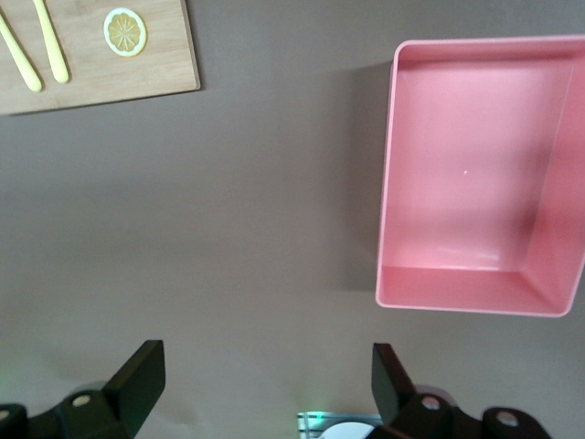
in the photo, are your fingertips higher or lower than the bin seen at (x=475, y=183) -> In the photo, the fingertips appear lower than the bin seen at (x=475, y=183).
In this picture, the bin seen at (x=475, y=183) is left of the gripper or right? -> I'd say right.
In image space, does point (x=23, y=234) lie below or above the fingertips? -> In the photo, point (x=23, y=234) is above the fingertips.
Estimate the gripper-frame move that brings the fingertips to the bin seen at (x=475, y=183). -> Move 270 millimetres to the right, 74 millimetres up and 341 millimetres forward.
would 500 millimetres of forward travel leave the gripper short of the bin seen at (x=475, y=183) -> no
